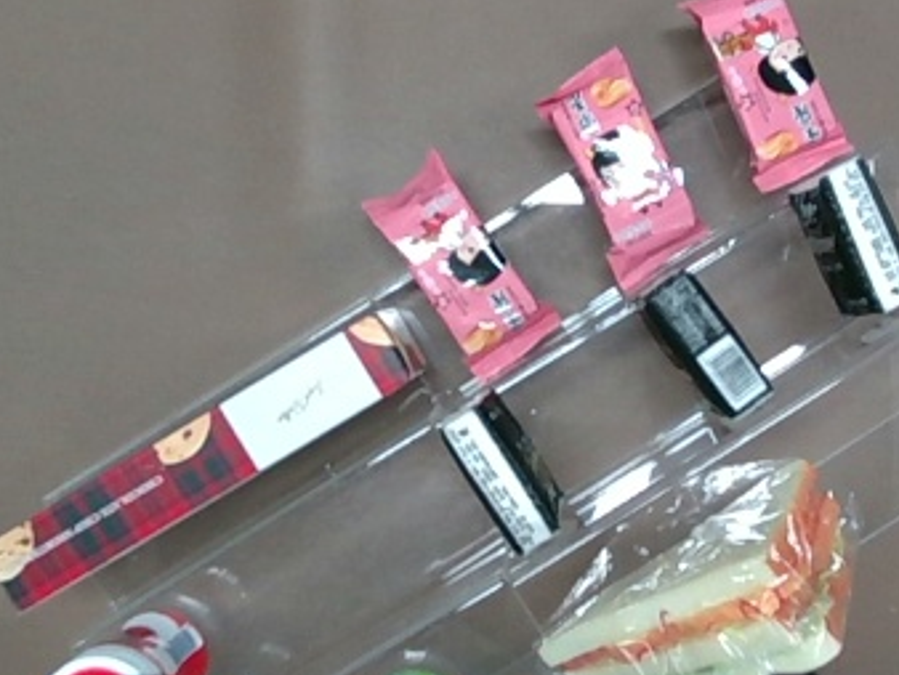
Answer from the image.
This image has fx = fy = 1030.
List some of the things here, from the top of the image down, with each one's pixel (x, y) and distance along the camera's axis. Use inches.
1. pink snack packet: [602, 118]; 22.5 in
2. pink snack packet: [442, 240]; 22.4 in
3. small black box: [682, 317]; 19.4 in
4. small black box: [504, 466]; 19.7 in

